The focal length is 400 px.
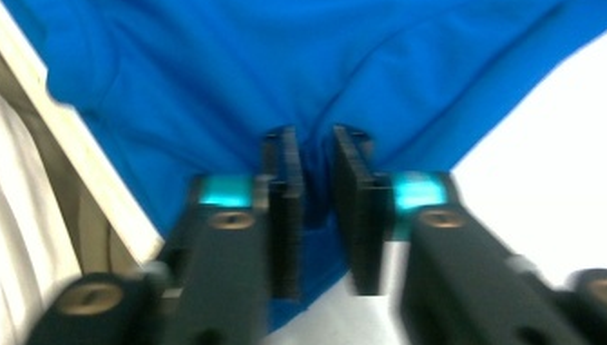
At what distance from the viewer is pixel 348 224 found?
0.09 metres

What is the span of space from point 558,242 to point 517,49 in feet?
0.25

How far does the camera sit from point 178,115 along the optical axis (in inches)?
5.68

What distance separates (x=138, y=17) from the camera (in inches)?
6.03

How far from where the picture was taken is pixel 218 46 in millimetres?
148

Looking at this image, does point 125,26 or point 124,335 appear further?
point 125,26

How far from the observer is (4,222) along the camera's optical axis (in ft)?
0.67

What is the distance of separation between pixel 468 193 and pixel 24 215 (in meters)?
0.23

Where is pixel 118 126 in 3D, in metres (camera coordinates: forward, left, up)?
(0.141, 0.069, 0.017)

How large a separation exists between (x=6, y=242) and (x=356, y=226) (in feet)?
0.67

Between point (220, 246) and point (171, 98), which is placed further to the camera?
point (171, 98)

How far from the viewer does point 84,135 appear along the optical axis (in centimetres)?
14.1

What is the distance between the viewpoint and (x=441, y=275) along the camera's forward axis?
0.06 metres

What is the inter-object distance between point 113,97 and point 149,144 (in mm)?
23

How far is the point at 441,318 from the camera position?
0.06m

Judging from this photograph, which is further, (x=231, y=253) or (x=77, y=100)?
(x=77, y=100)

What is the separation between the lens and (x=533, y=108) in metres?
0.16

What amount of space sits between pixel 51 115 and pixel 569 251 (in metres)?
0.21

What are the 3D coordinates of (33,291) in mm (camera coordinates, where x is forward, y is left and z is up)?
(199, 143, -63)

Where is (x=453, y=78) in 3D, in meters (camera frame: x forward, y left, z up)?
(0.150, -0.056, 0.035)

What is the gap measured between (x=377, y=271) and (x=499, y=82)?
0.10 m
